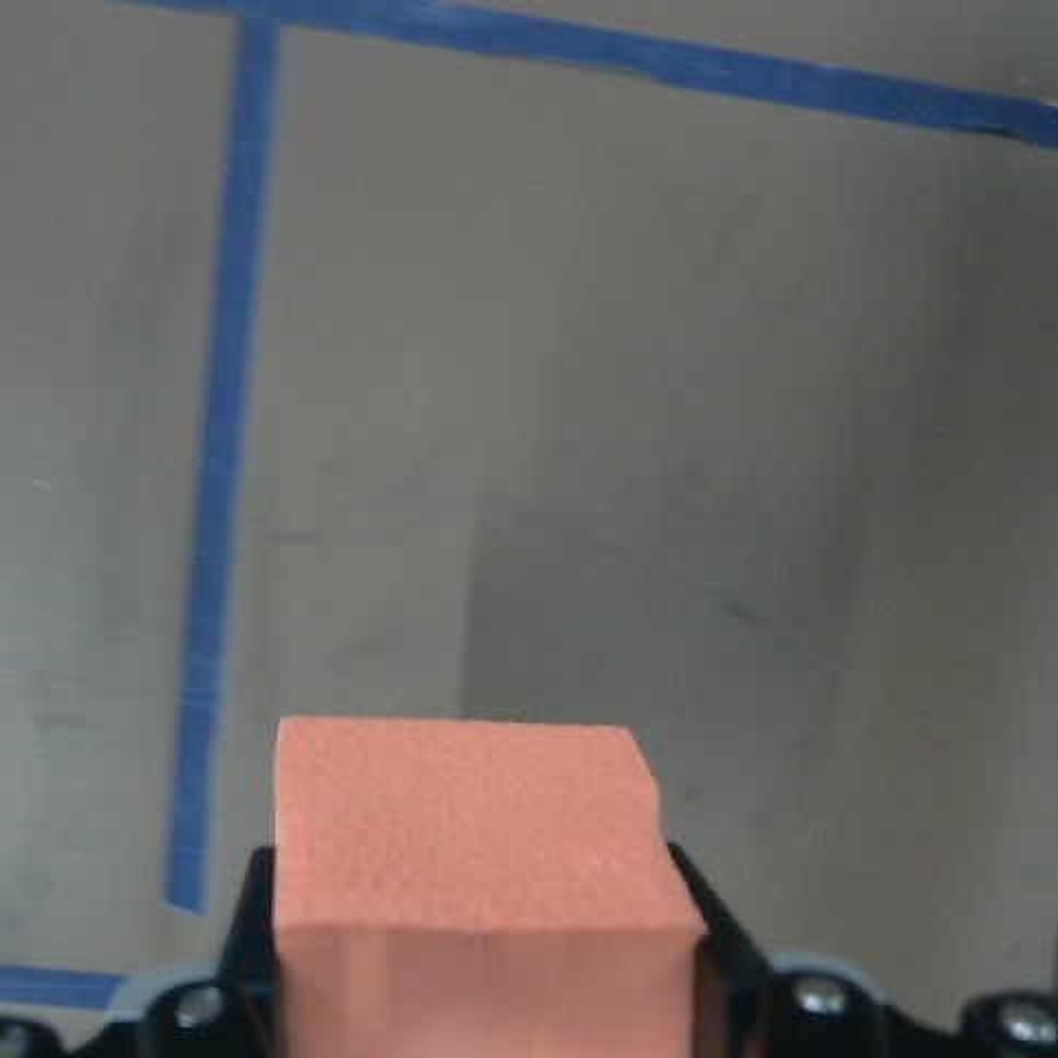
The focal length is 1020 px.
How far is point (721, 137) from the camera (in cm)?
23.5
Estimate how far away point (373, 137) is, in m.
0.231
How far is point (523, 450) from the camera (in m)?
0.243
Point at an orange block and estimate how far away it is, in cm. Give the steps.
Position in the image: (481, 898)
Opposite edges: (276, 888), (684, 888)
Span in pixels = 684 - 276 = 408 px
True span ≈ 5.2 cm
Depth = focal length * true span / span in pixels = 1020 * 5.2 / 408 = 13.0 cm
